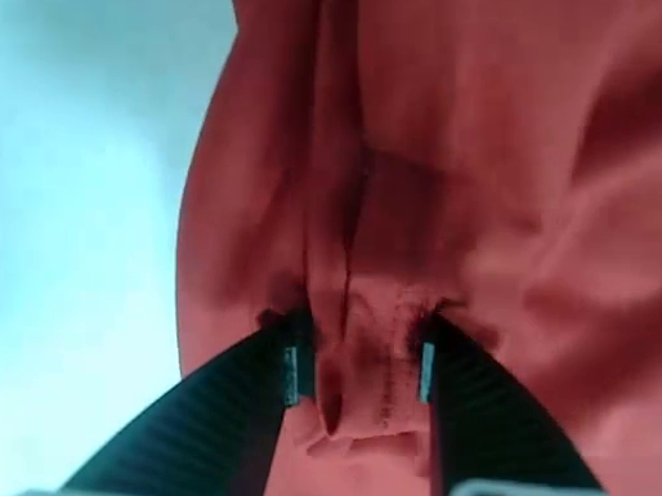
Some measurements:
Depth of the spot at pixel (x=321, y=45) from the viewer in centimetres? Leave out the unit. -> 12.1
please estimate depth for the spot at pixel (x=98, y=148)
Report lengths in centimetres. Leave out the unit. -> 14.0
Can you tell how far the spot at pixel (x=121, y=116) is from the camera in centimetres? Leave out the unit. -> 13.6
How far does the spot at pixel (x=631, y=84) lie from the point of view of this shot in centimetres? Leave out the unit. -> 11.9
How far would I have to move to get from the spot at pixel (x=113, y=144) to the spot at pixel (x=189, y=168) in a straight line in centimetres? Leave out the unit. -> 2.0
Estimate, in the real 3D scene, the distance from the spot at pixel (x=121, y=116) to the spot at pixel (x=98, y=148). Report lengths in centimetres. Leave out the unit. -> 1.0
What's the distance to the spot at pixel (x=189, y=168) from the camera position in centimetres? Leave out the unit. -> 13.6
